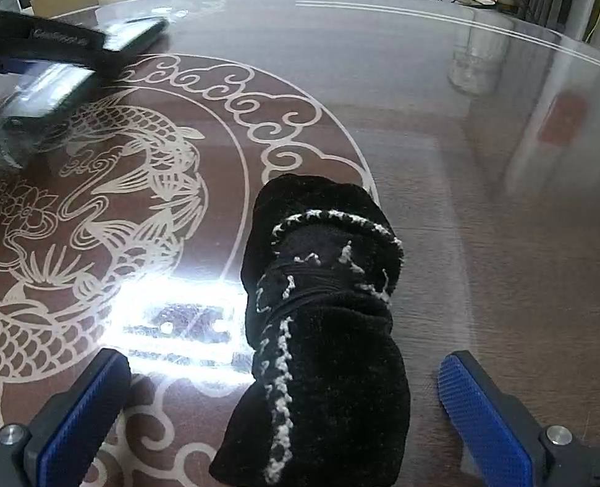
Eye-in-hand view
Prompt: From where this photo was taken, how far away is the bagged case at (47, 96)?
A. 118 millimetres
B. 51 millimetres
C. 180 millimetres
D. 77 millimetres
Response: C

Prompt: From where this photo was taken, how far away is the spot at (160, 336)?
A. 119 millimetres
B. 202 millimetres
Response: A

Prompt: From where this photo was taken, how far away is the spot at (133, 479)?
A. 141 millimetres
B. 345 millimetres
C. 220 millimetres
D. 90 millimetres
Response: D

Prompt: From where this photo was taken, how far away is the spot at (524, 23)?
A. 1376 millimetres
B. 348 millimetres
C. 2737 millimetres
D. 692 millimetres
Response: B

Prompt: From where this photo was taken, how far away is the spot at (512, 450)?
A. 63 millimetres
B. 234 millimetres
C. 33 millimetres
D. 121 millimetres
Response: A

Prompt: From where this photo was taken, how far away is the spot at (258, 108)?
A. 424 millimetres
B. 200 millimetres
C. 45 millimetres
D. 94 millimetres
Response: B

